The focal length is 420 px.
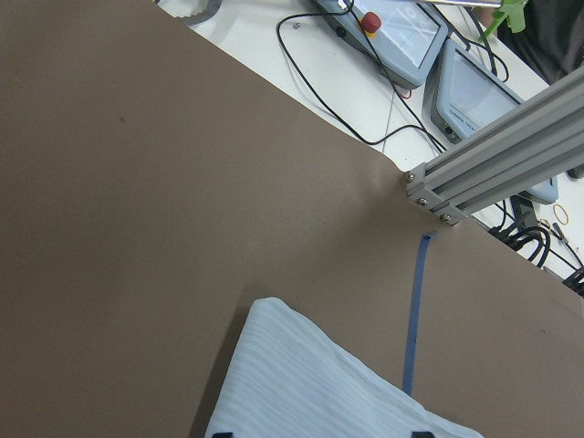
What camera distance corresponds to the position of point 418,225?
16.18 inches

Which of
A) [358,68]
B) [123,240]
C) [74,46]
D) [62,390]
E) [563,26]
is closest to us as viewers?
[62,390]

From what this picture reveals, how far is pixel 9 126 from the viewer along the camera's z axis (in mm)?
251

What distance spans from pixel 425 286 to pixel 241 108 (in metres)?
0.226

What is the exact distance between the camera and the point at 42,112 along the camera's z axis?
0.867 ft

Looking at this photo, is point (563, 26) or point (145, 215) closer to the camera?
point (145, 215)

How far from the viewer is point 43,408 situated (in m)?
0.209

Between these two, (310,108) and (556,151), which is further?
(310,108)

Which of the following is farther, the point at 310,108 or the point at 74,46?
the point at 310,108

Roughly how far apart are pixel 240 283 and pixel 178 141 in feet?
0.368

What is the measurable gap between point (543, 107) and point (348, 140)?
16.1cm

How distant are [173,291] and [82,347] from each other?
5.9 cm

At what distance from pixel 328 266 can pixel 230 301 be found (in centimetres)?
9.0

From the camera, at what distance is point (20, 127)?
10.00 inches

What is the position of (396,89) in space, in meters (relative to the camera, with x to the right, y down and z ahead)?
(0.165, -0.208, 0.672)

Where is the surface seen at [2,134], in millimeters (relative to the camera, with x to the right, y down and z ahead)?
(-170, -51, 247)

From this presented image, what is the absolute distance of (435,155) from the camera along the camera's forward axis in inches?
26.06

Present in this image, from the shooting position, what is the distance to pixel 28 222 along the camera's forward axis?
237mm

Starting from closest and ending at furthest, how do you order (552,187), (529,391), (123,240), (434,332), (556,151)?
(123,240) → (556,151) → (434,332) → (529,391) → (552,187)

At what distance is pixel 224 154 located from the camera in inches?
12.80

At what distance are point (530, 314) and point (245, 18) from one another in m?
0.494

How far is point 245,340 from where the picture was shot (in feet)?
0.907

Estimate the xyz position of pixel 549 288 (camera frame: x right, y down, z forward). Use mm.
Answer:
(301, 79, 496)
